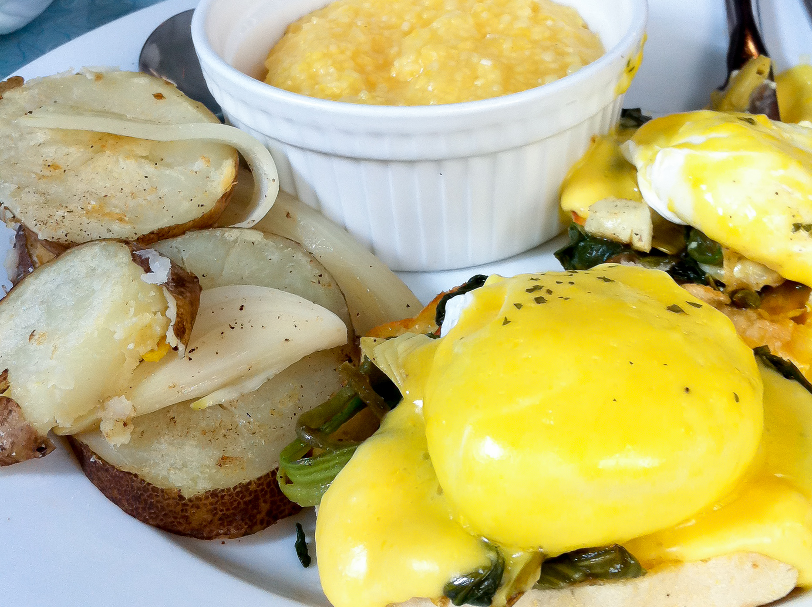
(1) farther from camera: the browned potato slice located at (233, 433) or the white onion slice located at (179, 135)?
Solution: the white onion slice
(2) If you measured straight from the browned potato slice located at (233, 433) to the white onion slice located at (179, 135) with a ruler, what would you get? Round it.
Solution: about 7 cm
